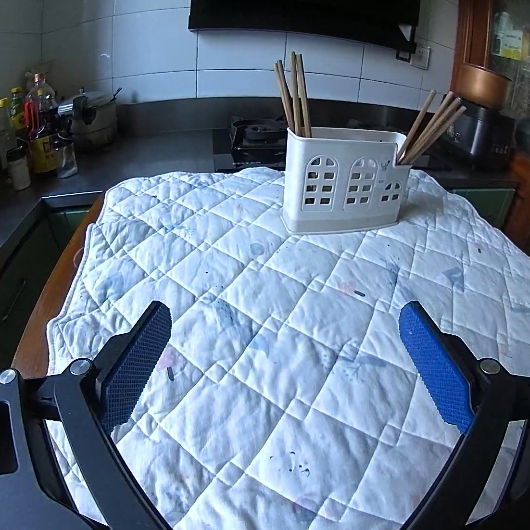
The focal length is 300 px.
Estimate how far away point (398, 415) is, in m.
0.19
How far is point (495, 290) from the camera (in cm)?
32.9
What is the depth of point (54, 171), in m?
0.61
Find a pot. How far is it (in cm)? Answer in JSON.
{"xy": [478, 85], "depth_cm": 82.3}
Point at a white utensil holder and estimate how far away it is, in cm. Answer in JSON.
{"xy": [344, 182], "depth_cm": 39.8}
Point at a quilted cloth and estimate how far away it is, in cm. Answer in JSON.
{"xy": [285, 410], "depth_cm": 20.1}
